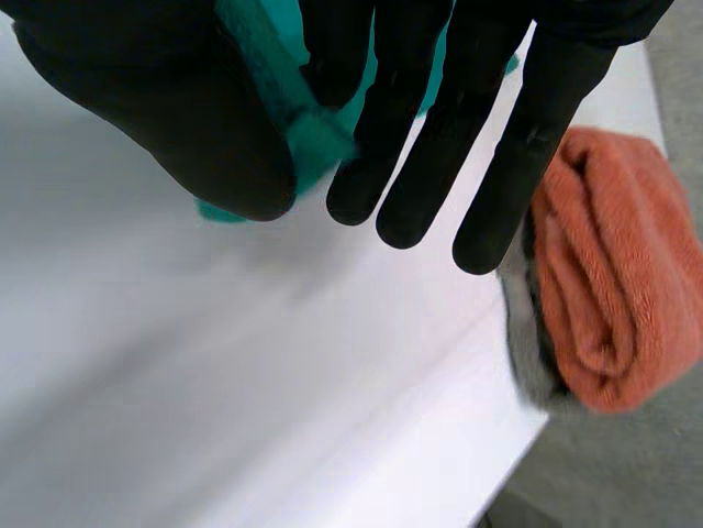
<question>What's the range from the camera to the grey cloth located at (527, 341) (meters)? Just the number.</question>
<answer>0.327</answer>
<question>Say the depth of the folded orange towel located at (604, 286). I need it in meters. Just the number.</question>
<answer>0.273</answer>
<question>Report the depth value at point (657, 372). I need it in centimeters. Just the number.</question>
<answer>26.6</answer>
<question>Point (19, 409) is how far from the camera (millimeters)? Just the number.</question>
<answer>154</answer>
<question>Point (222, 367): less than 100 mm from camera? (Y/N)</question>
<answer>N</answer>
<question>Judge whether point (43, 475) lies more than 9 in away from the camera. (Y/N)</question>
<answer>N</answer>
